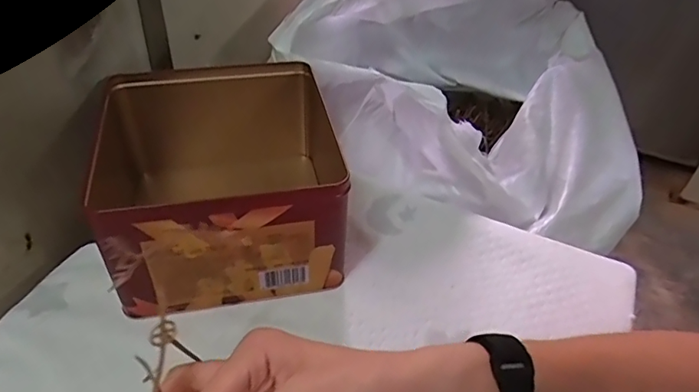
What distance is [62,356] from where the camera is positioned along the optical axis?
1.252 ft

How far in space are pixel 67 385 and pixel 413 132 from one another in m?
0.368

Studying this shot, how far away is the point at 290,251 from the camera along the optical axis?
0.397m

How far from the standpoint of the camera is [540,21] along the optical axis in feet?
2.537

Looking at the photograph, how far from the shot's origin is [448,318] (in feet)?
1.388

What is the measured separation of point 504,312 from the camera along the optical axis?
1.428ft

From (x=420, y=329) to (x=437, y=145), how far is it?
0.194 metres

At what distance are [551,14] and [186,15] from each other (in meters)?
0.539

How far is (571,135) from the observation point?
0.659m

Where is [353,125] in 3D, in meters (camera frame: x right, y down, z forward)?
(0.005, -0.077, 0.560)

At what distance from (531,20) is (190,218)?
632 millimetres

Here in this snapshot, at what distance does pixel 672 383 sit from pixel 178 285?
0.342 meters

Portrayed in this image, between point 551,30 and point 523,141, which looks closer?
point 523,141

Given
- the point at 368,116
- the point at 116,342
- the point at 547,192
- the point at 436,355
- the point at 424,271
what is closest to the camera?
the point at 436,355

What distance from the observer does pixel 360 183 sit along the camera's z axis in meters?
0.525

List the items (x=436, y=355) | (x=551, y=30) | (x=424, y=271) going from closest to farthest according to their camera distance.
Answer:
(x=436, y=355)
(x=424, y=271)
(x=551, y=30)

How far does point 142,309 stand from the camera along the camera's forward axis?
40.7 cm

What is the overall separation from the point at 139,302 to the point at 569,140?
0.537 meters

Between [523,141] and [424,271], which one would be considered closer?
[424,271]

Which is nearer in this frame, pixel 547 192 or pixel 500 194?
pixel 500 194

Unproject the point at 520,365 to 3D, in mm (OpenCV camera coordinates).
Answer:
(97, 96, 291)

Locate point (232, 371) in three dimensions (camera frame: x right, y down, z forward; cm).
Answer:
(-6.0, 9.0, 26.3)

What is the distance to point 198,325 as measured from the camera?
0.402 m
